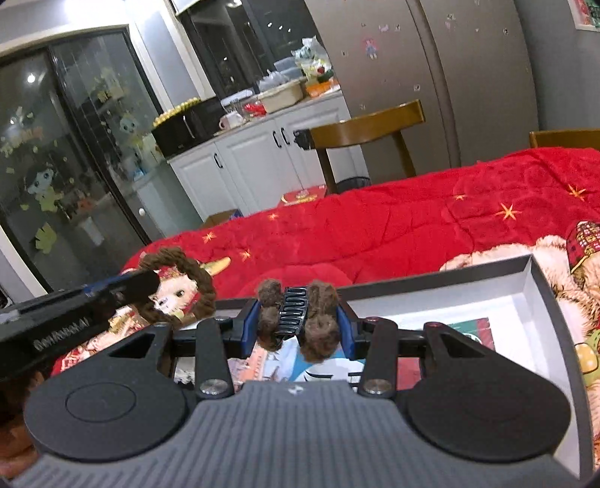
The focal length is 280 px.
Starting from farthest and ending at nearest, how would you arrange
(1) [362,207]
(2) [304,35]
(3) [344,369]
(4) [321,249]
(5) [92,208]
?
(2) [304,35]
(5) [92,208]
(1) [362,207]
(4) [321,249]
(3) [344,369]

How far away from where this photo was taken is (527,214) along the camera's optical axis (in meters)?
0.23

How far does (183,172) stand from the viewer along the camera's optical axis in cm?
193.2

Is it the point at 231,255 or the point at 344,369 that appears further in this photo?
the point at 231,255

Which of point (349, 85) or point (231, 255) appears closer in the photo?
point (231, 255)

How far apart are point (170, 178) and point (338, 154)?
1.38m

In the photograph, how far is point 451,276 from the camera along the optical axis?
0.19m

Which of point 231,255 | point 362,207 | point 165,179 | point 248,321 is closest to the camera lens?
point 248,321

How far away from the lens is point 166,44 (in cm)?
168.5

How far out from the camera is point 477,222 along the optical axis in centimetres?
26.5

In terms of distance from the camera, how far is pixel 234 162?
1.79 metres

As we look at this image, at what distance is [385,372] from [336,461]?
0.03 m

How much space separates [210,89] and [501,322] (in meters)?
2.34

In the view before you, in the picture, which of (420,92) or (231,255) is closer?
(231,255)

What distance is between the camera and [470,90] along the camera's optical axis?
2.937ft

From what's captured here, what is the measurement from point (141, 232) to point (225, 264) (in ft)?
5.46

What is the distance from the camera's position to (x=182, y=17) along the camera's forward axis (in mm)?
1579

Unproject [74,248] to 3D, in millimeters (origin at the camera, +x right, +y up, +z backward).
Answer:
(-1323, -58, -1263)

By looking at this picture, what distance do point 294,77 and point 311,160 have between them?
0.59 metres

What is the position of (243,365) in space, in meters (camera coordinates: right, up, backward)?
(-0.049, -0.115, -0.234)

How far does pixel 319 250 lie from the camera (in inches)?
13.51

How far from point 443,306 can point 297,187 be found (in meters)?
1.67

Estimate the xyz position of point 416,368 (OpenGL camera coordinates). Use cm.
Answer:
(8.3, -9.1, -16.7)
